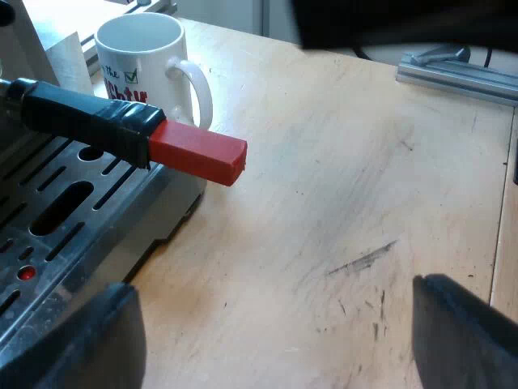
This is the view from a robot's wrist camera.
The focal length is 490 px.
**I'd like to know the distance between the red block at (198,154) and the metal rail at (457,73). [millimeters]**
Around 428 mm.

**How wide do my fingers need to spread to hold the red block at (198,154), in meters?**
About 0.024 m across.

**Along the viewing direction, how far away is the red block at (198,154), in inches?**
I'd say 9.4 in.

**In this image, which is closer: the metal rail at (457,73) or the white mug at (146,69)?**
It looks like the white mug is nearer.

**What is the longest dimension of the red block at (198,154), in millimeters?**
49 mm.

